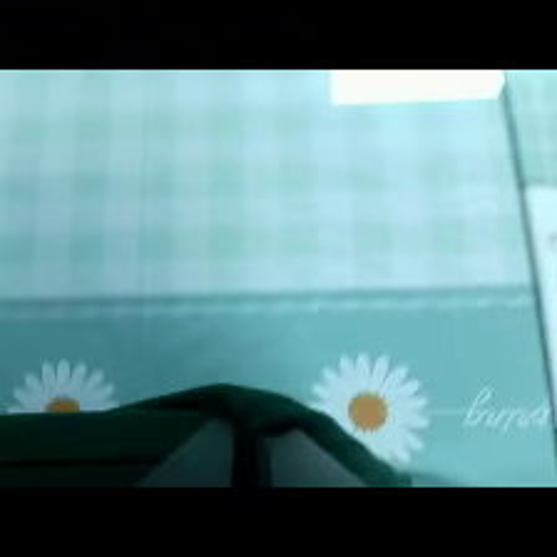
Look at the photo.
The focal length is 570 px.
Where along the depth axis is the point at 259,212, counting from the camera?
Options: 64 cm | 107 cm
64 cm
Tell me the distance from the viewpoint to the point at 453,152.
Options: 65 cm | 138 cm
65 cm
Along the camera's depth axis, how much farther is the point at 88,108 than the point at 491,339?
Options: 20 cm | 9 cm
9 cm
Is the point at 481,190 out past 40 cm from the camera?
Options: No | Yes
Yes
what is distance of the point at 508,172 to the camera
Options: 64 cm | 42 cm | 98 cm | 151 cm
64 cm
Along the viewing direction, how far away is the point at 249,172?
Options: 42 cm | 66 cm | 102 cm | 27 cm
66 cm
